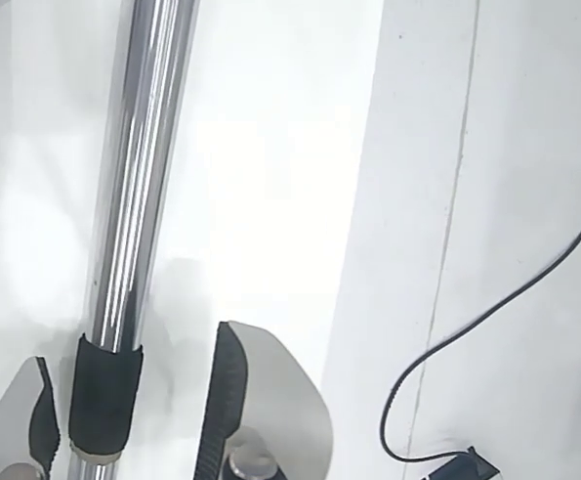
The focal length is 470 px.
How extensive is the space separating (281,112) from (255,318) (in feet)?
0.199

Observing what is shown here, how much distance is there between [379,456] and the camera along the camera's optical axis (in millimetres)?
917

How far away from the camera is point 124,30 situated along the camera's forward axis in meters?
0.119

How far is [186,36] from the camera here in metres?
0.121

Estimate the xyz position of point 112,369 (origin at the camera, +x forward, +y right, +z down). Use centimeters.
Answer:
(12.2, -4.8, 3.6)

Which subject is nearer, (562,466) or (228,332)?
(228,332)

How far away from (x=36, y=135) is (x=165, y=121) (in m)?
0.034

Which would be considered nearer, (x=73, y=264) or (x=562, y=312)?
(x=73, y=264)

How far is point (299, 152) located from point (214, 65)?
1.33 inches

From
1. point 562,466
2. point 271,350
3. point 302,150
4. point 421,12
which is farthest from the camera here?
point 562,466

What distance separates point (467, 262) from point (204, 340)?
2.702 ft

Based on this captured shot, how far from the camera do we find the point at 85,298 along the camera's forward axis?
130 millimetres

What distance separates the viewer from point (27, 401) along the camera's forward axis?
0.294 feet

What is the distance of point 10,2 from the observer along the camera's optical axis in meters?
0.111

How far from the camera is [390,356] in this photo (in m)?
0.882

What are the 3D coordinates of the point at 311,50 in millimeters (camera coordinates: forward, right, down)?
(143, 5, -49)

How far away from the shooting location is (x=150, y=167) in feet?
0.397

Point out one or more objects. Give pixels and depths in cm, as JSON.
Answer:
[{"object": "polished steel rod", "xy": [148, 116], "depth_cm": 11.9}]
